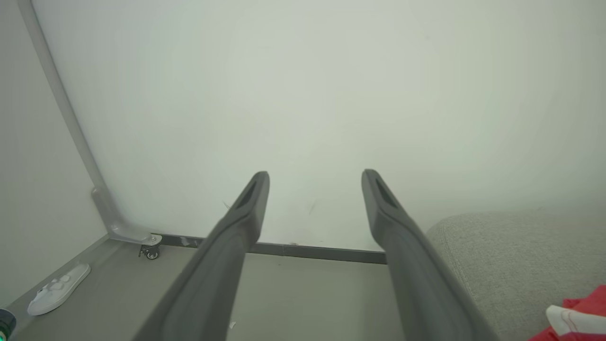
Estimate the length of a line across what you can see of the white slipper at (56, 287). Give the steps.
Real span ≈ 6.9 cm
Opposite edges: (52, 280), (66, 300)
Span in the image = √((66 − 52)² + (300 − 280)²) = 24 px
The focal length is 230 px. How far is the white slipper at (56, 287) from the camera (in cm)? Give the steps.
Depth = focal length × real span ÷ span in the image = 230 × 6.9 ÷ 24 = 66.1 cm
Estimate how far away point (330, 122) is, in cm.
53.6
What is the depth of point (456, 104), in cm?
46.5
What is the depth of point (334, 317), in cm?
56.4
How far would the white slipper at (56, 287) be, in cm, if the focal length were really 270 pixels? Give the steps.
Depth = focal length × real span ÷ span in the image = 270 × 6.9 ÷ 24 = 77.6 cm
